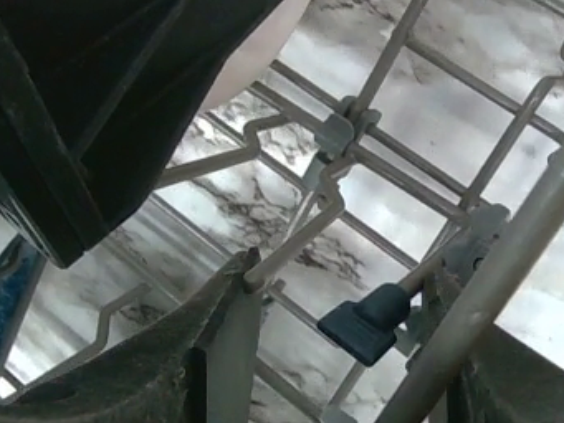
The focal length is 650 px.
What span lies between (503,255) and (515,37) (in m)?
0.146

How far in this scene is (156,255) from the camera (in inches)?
11.68

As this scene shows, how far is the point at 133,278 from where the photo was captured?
0.306 metres

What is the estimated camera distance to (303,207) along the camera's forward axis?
248mm

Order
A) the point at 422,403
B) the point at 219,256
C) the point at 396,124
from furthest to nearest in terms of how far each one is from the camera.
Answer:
1. the point at 219,256
2. the point at 396,124
3. the point at 422,403

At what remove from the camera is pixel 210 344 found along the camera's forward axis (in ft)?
0.344

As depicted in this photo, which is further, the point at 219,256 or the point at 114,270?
the point at 114,270

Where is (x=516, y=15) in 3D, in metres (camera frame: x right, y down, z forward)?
(0.079, -0.066, 0.208)

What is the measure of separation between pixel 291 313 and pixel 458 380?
0.560 feet

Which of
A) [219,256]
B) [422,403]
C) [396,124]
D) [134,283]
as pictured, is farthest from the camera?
[134,283]

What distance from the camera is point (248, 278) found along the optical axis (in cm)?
13.9

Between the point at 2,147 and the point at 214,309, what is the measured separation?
43 millimetres

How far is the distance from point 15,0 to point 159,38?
0.091 ft

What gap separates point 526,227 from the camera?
0.086 m

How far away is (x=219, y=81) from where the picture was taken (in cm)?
17.6

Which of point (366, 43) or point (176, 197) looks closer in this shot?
point (366, 43)

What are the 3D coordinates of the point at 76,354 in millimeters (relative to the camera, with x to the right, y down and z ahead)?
(-97, 68, 327)

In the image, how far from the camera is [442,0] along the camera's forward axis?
21.9cm

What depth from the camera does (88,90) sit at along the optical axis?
0.110 m

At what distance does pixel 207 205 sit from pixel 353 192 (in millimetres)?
67

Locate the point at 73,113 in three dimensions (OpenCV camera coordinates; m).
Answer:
(-0.033, -0.016, 0.109)

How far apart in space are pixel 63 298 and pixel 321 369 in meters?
0.136
